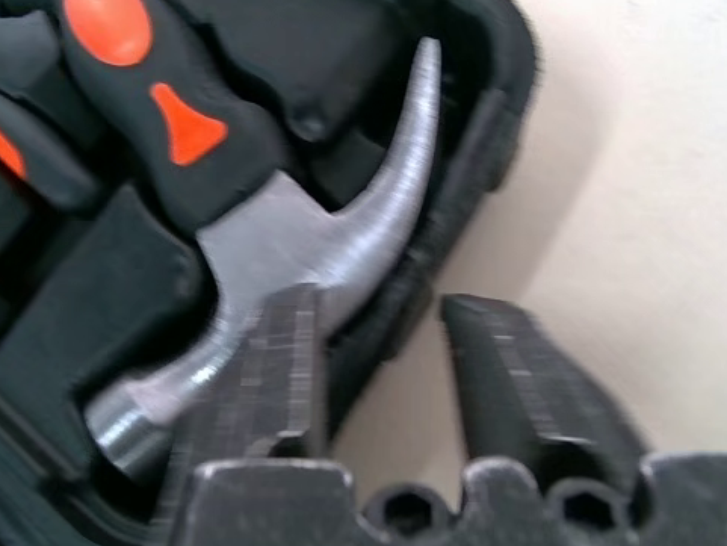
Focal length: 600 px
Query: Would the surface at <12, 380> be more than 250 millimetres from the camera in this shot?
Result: no
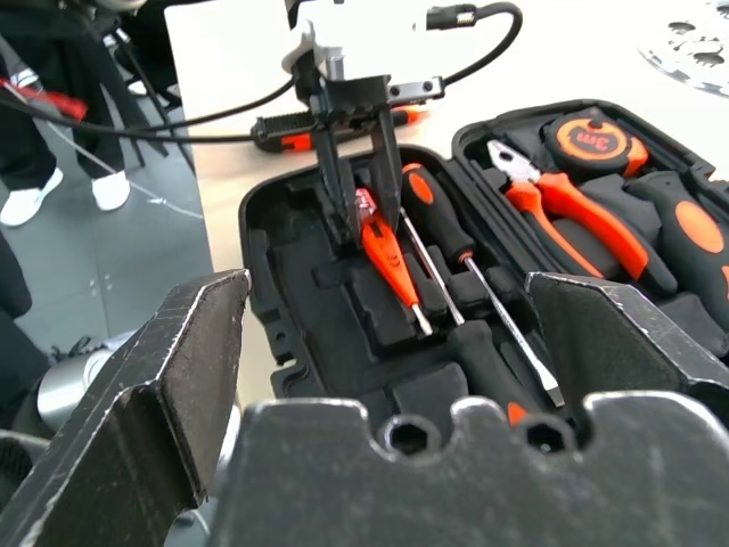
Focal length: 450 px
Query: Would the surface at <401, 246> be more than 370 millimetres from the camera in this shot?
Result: no
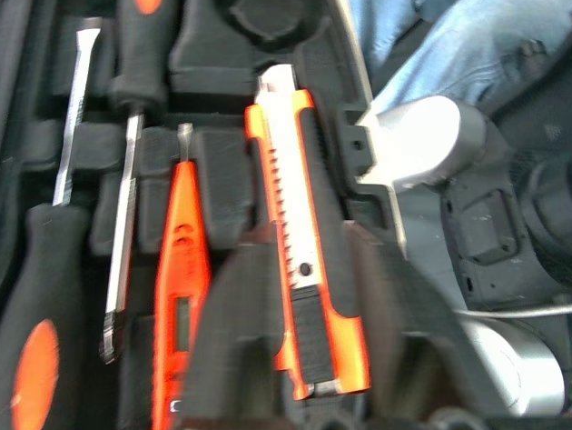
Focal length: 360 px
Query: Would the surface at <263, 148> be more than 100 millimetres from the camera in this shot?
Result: yes
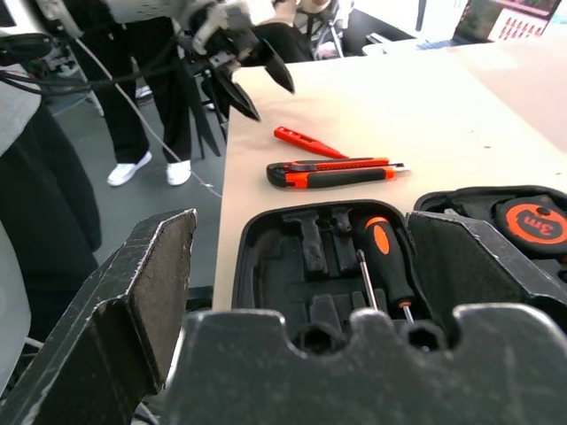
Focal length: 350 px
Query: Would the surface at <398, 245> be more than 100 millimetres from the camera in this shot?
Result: yes
